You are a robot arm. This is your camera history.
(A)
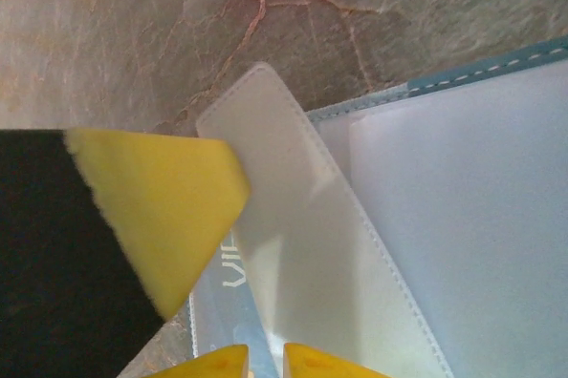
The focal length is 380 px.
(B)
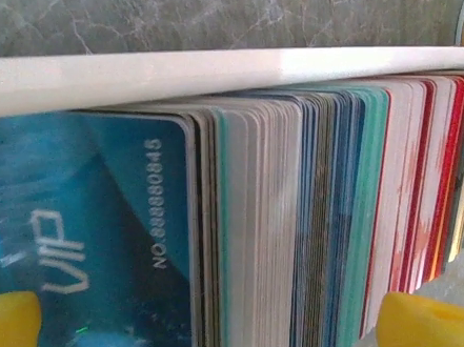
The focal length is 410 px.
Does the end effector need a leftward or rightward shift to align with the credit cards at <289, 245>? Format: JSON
{"estimate": "right"}
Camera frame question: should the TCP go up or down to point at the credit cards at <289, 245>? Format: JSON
{"estimate": "up"}
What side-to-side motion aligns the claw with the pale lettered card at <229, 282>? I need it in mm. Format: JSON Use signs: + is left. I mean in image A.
{"left_mm": 13}
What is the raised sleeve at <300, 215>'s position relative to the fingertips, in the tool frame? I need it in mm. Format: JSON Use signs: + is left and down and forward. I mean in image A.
{"left_mm": -9, "down_mm": -29, "forward_mm": 24}
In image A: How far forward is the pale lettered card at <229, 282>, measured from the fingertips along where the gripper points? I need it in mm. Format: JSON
{"estimate_mm": 40}
